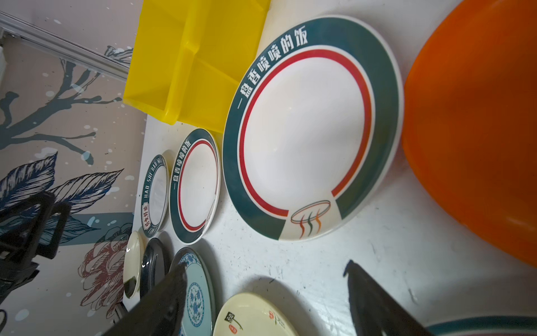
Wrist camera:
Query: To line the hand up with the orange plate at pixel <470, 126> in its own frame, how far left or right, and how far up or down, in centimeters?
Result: Go 12 cm right and 6 cm up.
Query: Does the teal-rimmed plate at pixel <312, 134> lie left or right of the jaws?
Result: The answer is right.
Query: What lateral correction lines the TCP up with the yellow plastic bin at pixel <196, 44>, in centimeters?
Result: Probably 7 cm left.
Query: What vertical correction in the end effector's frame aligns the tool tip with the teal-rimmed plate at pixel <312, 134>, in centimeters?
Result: The gripper should go 3 cm up.
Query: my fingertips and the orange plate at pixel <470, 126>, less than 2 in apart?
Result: No
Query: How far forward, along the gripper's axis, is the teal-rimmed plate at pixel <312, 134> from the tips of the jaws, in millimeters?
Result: 120 mm more.
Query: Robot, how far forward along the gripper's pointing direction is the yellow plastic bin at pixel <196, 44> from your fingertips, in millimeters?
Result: Close to 166 mm.
